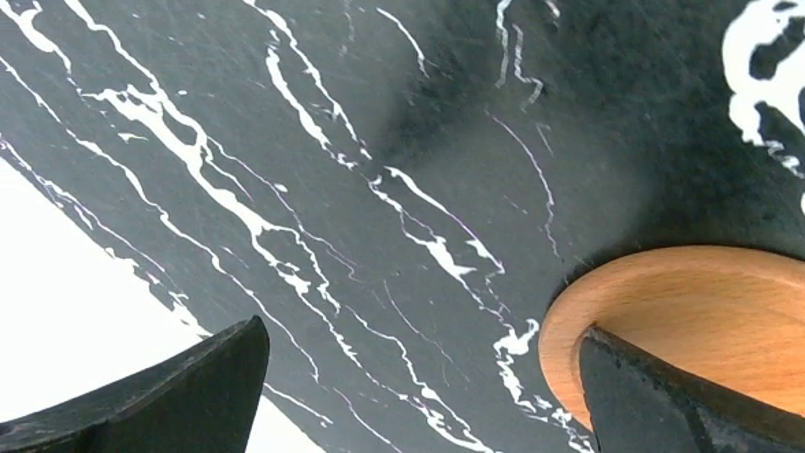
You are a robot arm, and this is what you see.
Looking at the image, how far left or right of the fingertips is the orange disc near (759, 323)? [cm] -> 8 to the right
